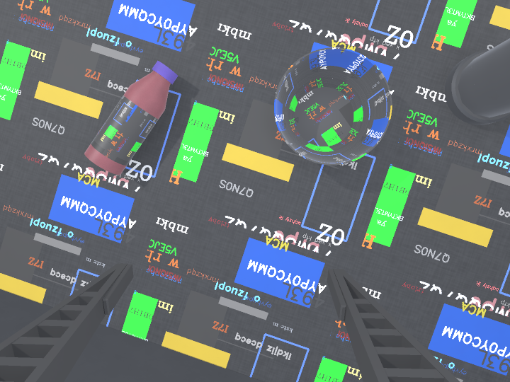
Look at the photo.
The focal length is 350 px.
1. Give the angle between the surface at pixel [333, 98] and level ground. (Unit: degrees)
0 degrees
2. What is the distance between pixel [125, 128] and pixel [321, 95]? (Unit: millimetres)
252 mm
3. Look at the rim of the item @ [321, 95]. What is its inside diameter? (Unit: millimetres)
128 mm
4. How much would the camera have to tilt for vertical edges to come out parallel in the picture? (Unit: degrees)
86 degrees
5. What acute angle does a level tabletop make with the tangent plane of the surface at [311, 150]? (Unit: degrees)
64 degrees
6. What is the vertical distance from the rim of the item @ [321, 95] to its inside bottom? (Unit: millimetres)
65 mm
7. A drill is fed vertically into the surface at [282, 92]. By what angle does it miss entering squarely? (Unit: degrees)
73 degrees
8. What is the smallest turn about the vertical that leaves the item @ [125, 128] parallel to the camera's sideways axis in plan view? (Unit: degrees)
54 degrees
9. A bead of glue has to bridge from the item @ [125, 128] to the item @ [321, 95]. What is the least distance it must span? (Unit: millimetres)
133 mm
